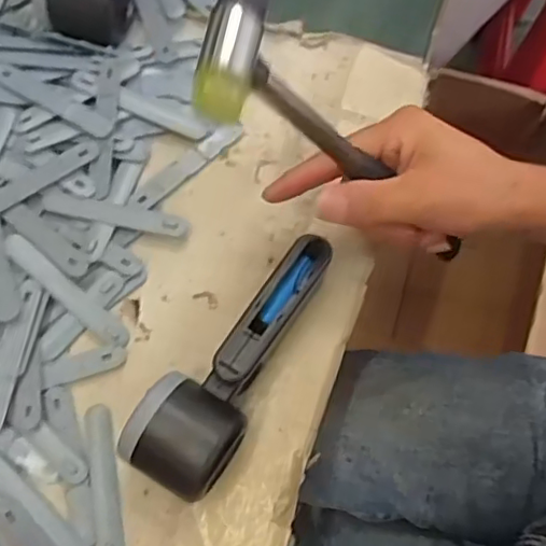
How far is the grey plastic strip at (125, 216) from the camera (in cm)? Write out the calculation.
Edge pixels: (42, 198), (188, 230)
True span ≈ 9.8 cm
Span in pixels = √((188 − 42)² + (230 − 198)²) = 149 px
Focal length ≈ 640 px
Depth = focal length × true span ÷ span in pixels = 640 × 9.8 ÷ 149 = 42.1 cm
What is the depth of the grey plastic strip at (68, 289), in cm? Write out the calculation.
Edge pixels: (5, 240), (127, 342)
True span ≈ 10.0 cm
Span in pixels = √((127 − 5)² + (342 − 240)²) = 159 px
Depth = focal length × true span ÷ span in pixels = 640 × 10.0 ÷ 159 = 40.3 cm
